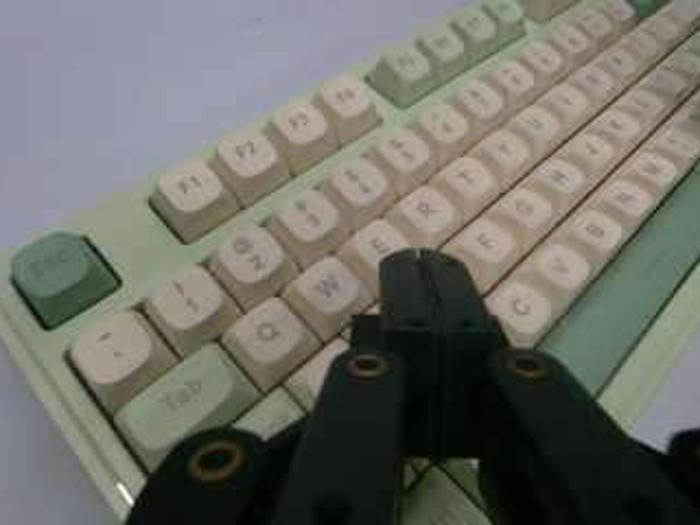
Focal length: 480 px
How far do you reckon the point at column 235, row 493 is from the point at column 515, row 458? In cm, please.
3.4 centimeters
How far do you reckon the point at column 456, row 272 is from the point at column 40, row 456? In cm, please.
12.0 centimeters
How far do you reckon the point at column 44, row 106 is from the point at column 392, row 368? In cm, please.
20.4 centimeters
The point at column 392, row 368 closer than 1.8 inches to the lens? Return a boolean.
false
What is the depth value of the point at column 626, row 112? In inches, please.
6.5 inches
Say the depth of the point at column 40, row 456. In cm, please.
12.7 centimeters
